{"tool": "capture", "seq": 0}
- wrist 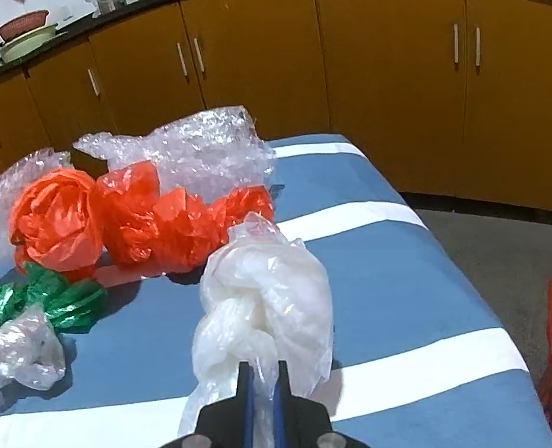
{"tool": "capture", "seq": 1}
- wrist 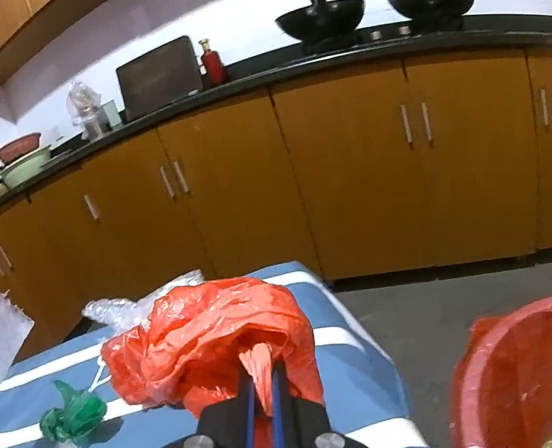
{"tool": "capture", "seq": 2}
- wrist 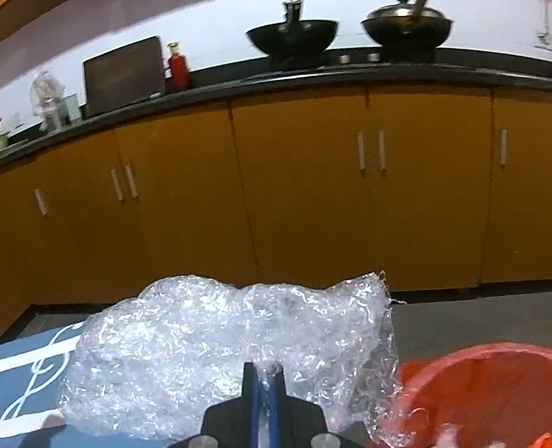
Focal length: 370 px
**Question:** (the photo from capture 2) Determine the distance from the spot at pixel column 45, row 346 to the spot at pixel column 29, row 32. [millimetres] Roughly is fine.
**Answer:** Approximately 1916 mm.

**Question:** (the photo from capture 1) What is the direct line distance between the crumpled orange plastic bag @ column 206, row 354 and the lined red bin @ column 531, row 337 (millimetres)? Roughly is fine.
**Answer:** Approximately 330 mm.

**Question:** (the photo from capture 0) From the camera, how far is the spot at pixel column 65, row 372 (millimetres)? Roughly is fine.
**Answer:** Approximately 187 mm.

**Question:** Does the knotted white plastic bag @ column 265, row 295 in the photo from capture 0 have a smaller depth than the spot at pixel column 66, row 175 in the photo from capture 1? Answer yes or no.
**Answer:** Yes.

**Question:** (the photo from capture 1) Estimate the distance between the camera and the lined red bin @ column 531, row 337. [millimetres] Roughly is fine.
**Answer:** Approximately 283 mm.

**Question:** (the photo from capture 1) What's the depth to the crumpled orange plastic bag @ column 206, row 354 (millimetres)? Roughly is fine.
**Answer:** Approximately 116 mm.

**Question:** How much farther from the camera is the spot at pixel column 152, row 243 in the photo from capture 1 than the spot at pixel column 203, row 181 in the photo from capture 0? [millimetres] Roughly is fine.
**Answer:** 1049 mm.

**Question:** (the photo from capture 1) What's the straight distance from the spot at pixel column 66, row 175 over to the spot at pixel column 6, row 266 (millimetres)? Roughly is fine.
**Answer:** Approximately 448 mm.

